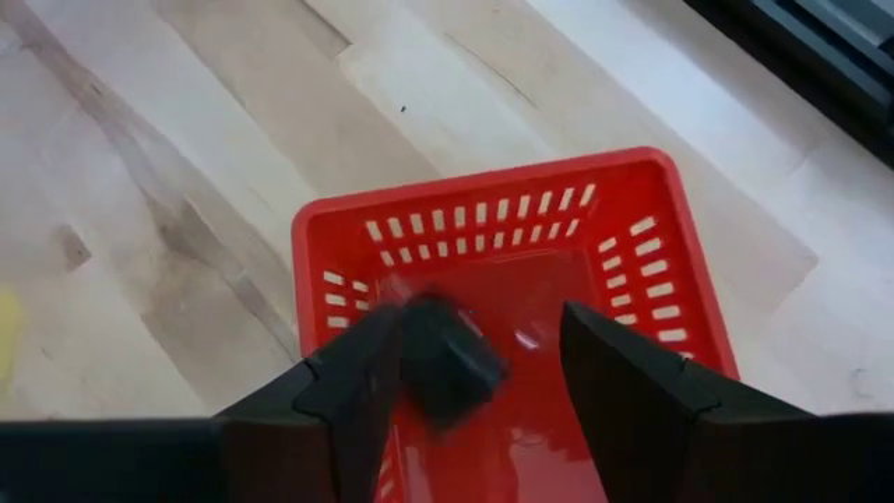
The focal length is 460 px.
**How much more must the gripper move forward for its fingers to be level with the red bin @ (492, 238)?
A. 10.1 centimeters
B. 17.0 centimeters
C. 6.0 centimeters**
C. 6.0 centimeters

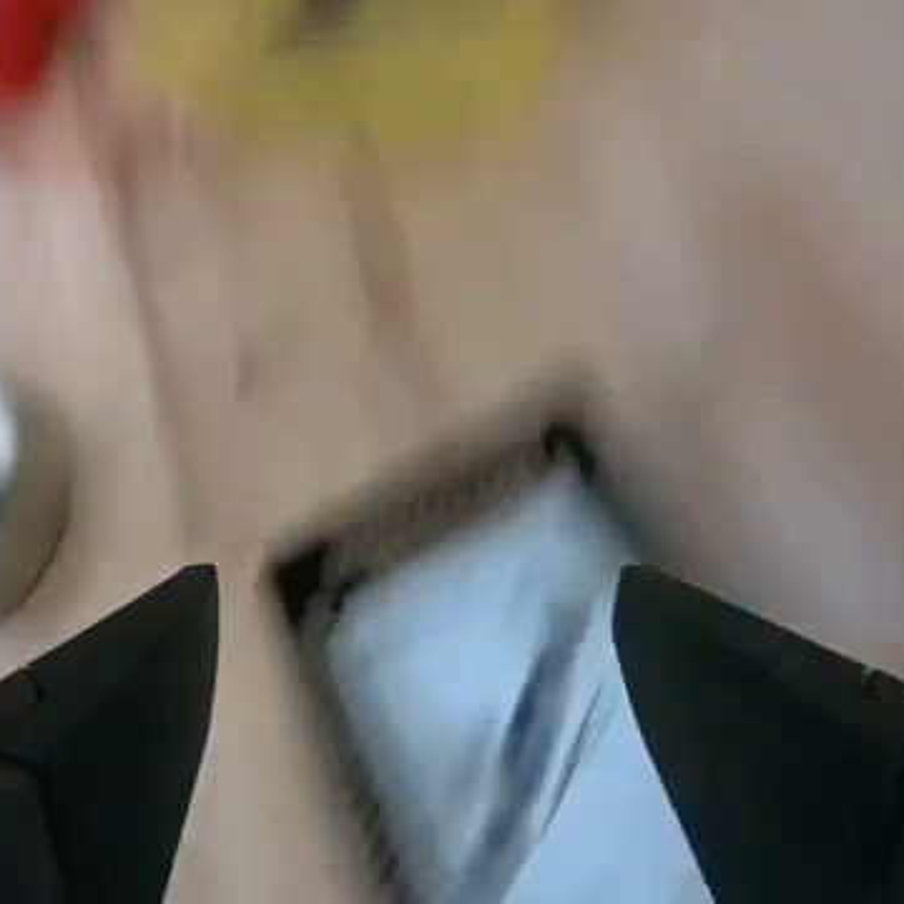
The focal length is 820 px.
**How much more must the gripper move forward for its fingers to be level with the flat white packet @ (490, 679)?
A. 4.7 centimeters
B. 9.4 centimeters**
B. 9.4 centimeters

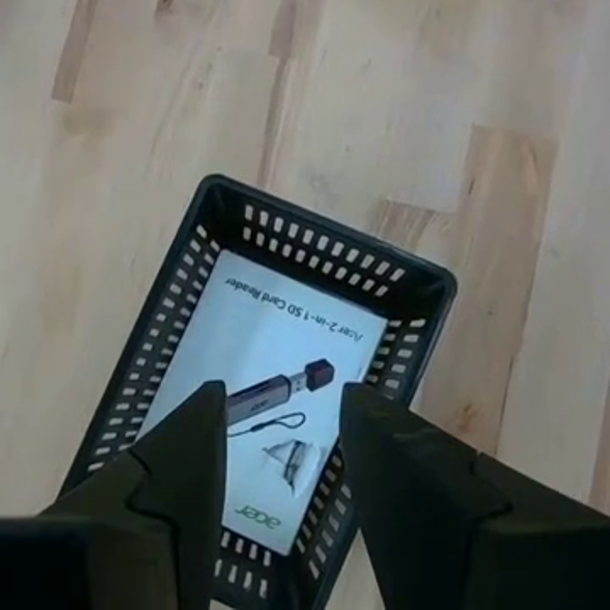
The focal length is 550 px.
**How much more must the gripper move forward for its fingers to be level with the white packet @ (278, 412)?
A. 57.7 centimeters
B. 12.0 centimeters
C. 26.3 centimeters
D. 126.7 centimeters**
B. 12.0 centimeters

